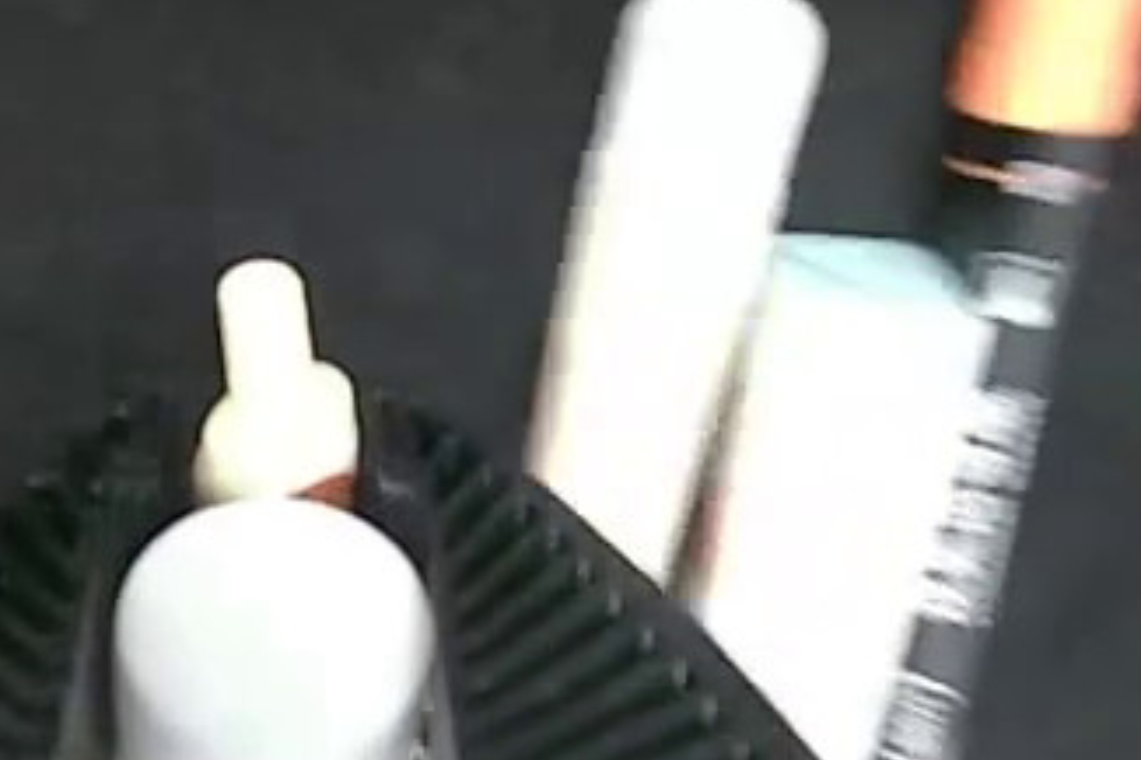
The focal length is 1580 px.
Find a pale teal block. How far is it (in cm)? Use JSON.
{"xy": [827, 474], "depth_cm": 13.8}
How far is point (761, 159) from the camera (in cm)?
14.0
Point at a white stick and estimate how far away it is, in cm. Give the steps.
Position in the image: (684, 211)
Endpoints: (565, 243), (757, 296)
Span in pixels = sqrt((757 - 565)^2 + (296 - 243)^2) = 199 px
Physical span: about 1.8 cm
Depth = focal length * physical span / span in pixels = 1580 * 1.8 / 199 = 14.3 cm
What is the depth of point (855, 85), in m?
0.138
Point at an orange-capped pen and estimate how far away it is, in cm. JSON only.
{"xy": [1048, 89], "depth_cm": 13.7}
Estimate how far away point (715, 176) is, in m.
0.140
